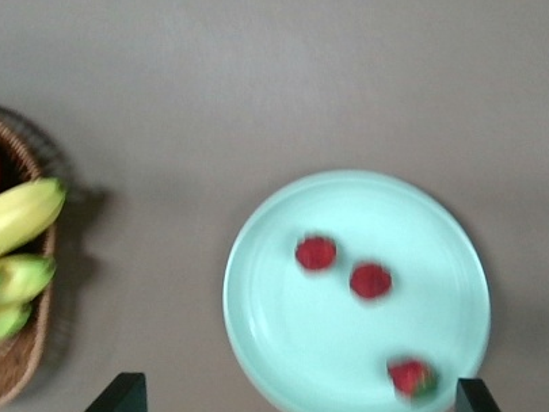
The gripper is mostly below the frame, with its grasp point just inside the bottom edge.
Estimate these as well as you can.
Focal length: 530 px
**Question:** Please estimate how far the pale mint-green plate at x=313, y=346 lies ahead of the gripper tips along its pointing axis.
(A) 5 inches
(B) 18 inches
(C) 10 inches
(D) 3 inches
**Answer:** C

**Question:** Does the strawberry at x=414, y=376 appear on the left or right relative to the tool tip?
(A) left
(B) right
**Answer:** B

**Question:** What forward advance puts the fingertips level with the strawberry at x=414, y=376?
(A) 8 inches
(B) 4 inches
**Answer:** A

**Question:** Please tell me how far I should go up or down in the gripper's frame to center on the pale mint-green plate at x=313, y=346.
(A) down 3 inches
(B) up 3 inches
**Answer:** A

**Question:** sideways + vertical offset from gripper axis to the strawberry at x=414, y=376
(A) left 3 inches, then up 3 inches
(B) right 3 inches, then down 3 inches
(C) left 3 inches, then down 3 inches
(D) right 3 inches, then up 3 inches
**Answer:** B

